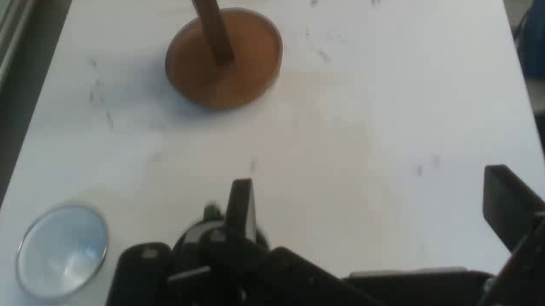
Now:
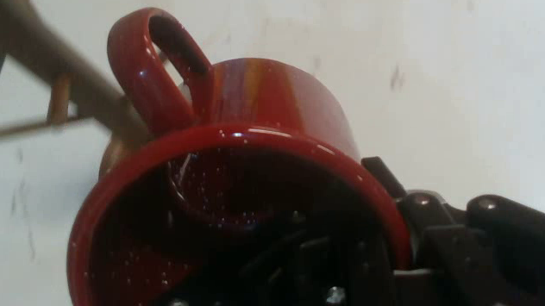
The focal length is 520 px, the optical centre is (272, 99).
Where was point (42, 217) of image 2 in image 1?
[117, 102]
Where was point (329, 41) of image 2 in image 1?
out of view
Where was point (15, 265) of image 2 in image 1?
[98, 133]
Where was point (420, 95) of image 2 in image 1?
[392, 6]
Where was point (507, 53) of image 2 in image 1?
out of view
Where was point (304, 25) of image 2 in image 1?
out of view
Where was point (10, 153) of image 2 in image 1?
[84, 63]
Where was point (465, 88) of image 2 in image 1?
[422, 0]
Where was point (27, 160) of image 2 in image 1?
[99, 67]
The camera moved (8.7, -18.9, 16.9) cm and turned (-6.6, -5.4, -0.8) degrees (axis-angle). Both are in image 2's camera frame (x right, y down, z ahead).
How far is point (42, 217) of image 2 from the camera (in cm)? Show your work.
Same point in image 1: (117, 102)
Lens distortion: small
Corrected for the turn = (117, 102) rotated by (6.6, 5.4, 0.8) degrees = (169, 41)
Parallax in y = 41 - 217 = -176 px
Pixels from centre = 41 - 99 = -58 px
Depth = (focal length * move down - pixels from centre * move ahead) / parallax = (520 * (-18.9) - (-58) * 16.9) / (-176) = (-9828 - (-980.2)) / (-176) = -8847.8 / (-176) = 50.3 cm
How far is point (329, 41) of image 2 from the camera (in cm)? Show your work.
Same point in image 1: out of view, so can't triangulate
Depth by eye ~ 51.5 cm
